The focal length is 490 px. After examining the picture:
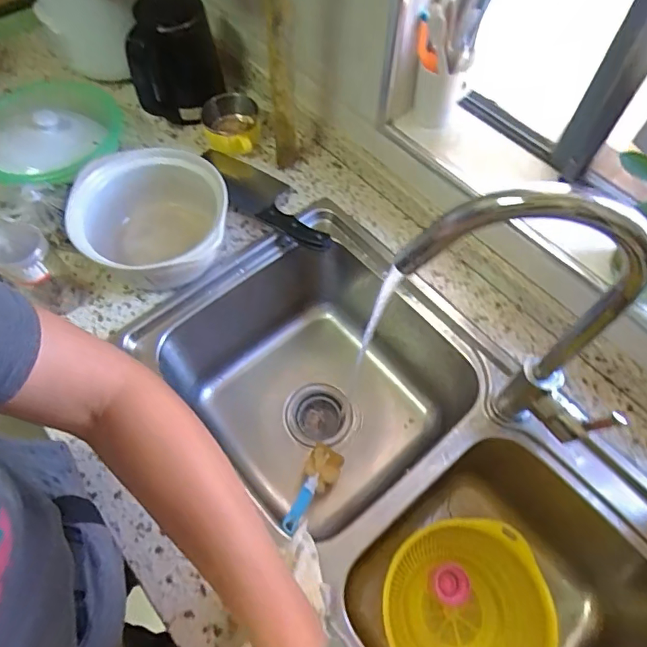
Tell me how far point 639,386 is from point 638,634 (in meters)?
0.291

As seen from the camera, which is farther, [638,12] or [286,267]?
[286,267]

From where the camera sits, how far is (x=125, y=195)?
0.700 meters

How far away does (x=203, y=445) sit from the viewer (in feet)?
1.115

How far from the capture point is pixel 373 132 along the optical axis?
2.414 feet

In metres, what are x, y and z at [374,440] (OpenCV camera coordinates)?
(0.084, 0.195, 0.810)

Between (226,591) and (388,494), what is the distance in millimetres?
320

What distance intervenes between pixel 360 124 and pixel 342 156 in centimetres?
7.0

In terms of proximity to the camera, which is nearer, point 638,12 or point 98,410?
point 98,410

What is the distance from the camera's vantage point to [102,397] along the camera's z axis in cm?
32.7

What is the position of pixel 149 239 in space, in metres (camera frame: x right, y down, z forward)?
(-0.256, -0.124, 0.716)

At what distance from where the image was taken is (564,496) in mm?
606

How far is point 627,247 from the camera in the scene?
1.115 ft

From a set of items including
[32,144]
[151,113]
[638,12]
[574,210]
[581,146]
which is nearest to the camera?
[574,210]

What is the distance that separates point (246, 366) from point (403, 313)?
0.984 ft

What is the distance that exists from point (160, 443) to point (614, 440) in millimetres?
551

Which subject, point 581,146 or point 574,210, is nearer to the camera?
point 574,210

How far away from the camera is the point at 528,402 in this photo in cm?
55.7

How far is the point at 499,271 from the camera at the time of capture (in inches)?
26.97

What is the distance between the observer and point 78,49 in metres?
0.836

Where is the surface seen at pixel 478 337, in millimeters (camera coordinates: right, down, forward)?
(214, 20, 670)

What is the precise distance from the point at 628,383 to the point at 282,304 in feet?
1.796

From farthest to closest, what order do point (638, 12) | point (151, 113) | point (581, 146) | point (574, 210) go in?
point (151, 113) > point (581, 146) > point (638, 12) > point (574, 210)
